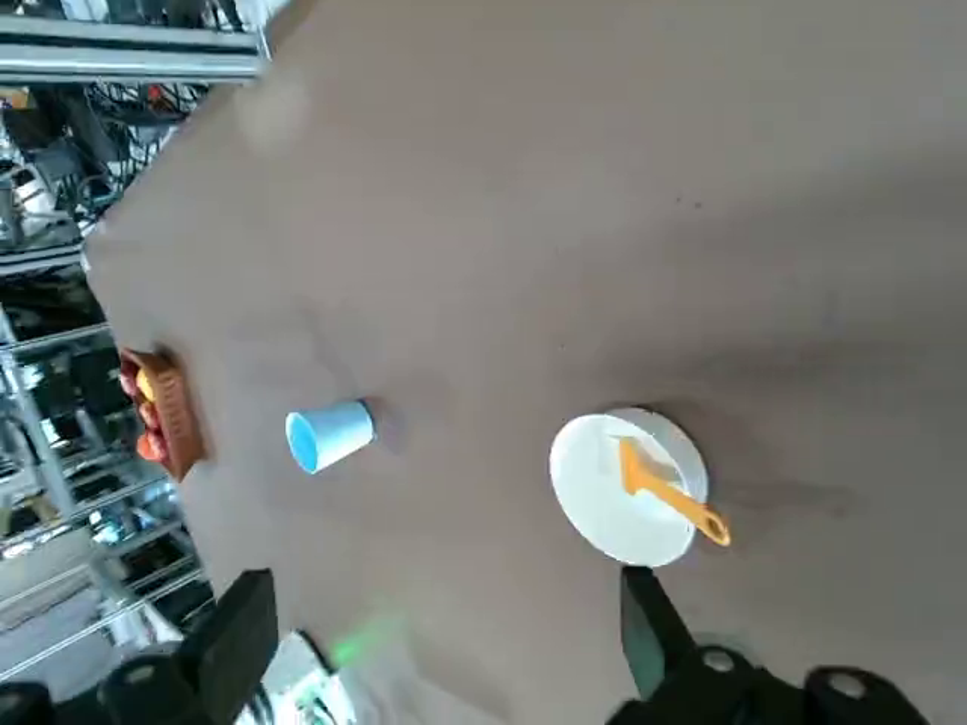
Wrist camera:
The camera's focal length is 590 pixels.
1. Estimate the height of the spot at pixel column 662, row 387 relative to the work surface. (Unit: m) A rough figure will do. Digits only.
0.00
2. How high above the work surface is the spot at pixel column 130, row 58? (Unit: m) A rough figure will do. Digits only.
0.15
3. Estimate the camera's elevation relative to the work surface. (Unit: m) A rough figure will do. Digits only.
0.36
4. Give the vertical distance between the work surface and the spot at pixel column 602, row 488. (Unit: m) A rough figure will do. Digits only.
0.02
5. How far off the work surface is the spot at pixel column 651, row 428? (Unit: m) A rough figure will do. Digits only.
0.03
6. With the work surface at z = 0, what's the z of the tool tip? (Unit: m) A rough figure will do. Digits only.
0.28
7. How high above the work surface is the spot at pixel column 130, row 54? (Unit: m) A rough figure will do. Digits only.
0.15
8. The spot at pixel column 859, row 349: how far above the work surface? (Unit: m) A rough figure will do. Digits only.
0.00
